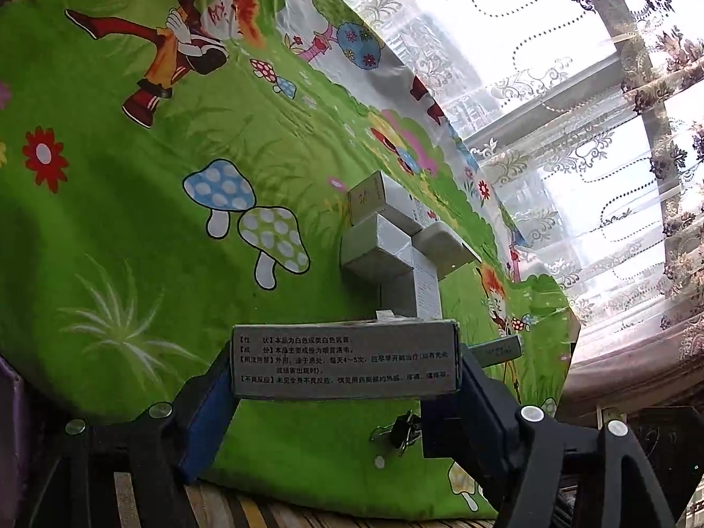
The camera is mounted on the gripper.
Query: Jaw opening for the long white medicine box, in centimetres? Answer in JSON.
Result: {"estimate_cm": 2.4}
